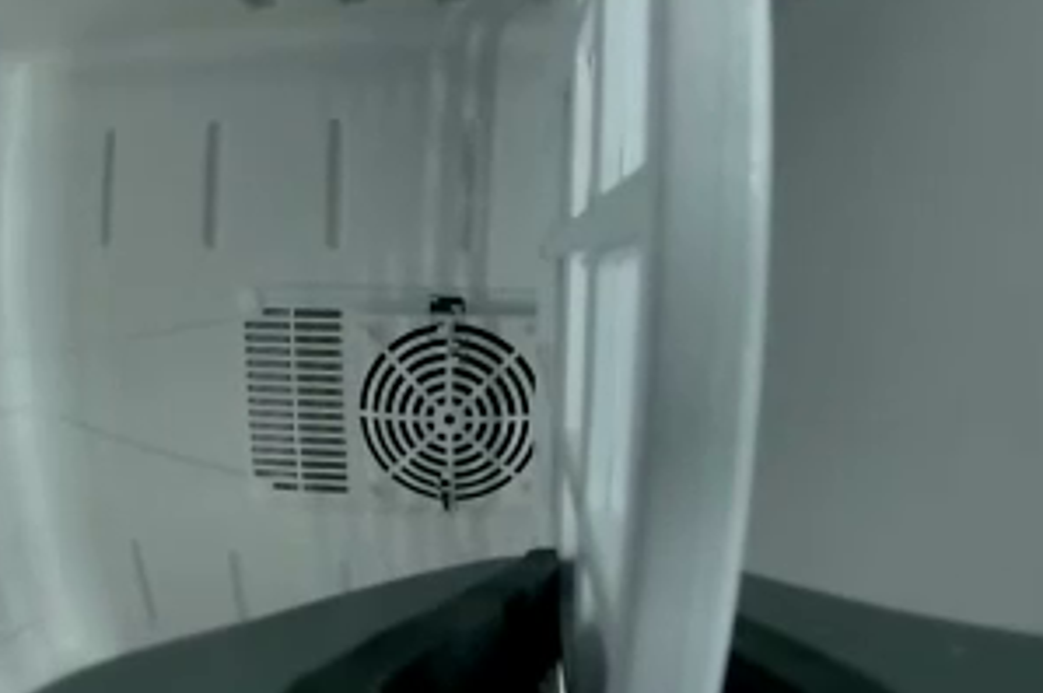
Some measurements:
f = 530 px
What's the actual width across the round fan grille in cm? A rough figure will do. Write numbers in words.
eight centimetres

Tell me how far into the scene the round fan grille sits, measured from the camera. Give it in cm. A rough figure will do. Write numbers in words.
twenty-two centimetres

